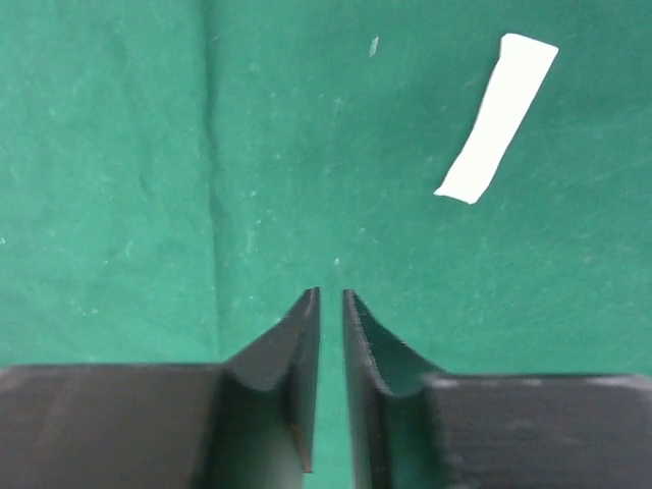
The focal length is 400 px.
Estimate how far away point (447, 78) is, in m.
0.168
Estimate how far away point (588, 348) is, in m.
0.221
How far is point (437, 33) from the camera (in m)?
0.160
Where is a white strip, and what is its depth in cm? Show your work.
Location: (526, 58)
Edge pixels: (461, 200), (532, 40)
Size in the image = sqrt((532 - 461)^2 + (200 - 40)^2) = 175 px
Real size ≈ 7.1 cm
Depth = focal length * real size / size in the image = 400 * 7.1 / 175 = 16.2 cm
